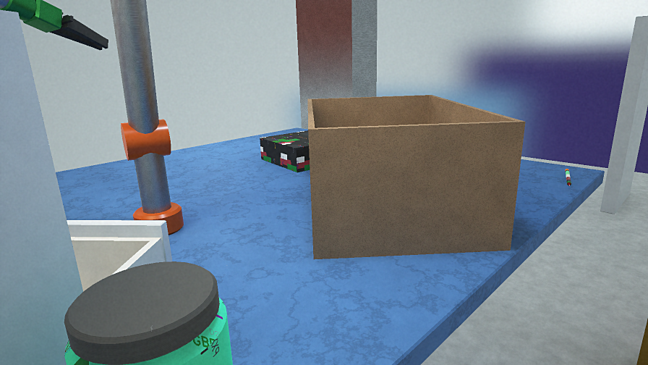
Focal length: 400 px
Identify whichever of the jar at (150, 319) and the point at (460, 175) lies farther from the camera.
the point at (460, 175)
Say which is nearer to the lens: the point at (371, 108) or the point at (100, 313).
the point at (100, 313)
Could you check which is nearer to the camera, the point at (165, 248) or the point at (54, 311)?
the point at (54, 311)
